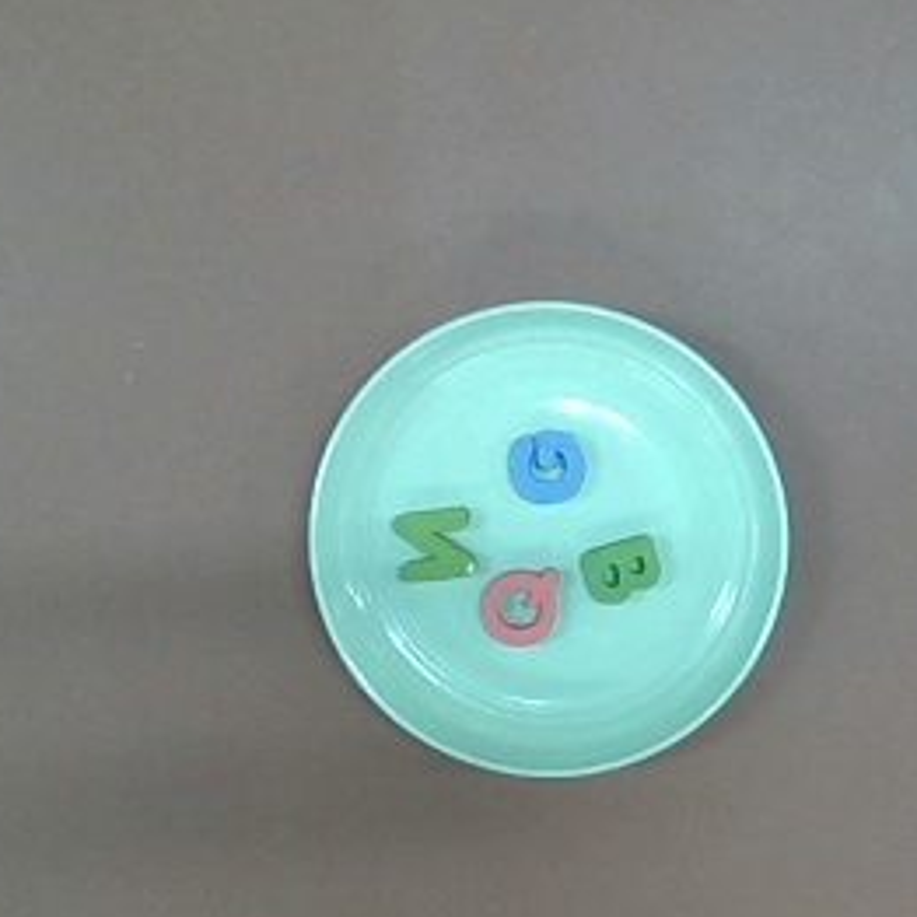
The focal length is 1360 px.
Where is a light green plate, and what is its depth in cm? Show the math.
Position in the image: (544, 512)
Edges: (309, 539), (785, 539)
Span in the image = 785 - 309 = 476 px
True span ≈ 19.9 cm
Depth = focal length × true span / span in the image = 1360 × 19.9 / 476 = 56.9 cm
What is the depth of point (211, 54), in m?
0.557
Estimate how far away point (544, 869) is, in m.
0.615
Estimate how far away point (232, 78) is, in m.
0.558
